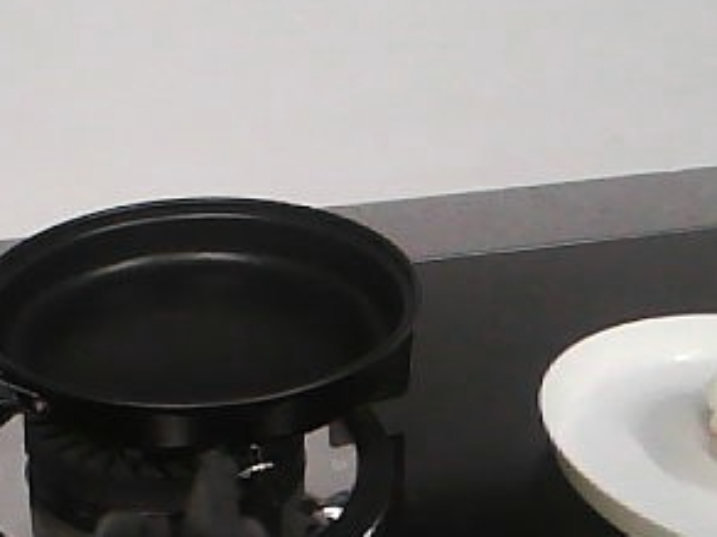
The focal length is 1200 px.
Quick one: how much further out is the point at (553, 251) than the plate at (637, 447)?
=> 19.3 cm
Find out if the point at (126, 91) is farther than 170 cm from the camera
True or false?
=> False
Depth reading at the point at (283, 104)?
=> 71.6 cm
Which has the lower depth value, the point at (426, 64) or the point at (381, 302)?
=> The point at (381, 302)
